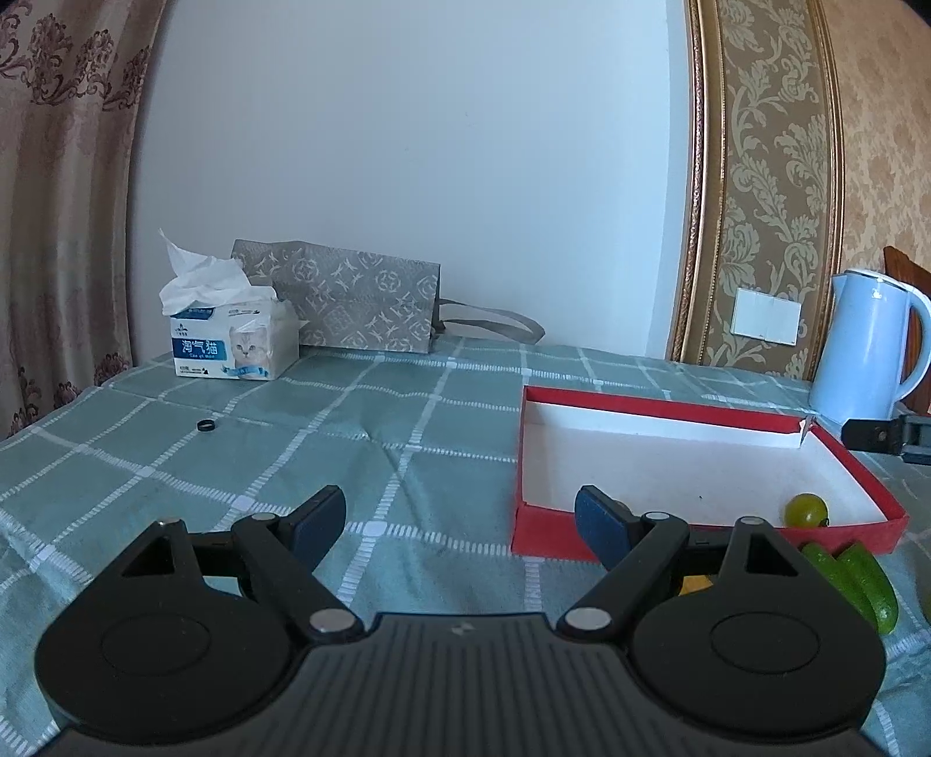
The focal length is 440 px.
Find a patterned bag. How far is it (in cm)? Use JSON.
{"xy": [349, 302], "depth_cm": 53.2}
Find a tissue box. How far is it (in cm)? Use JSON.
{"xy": [232, 343], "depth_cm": 40.8}
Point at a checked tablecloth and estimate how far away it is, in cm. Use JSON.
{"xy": [349, 431], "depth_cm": 34.2}
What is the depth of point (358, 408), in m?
0.388
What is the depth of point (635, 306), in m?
0.804
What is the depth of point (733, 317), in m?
0.703
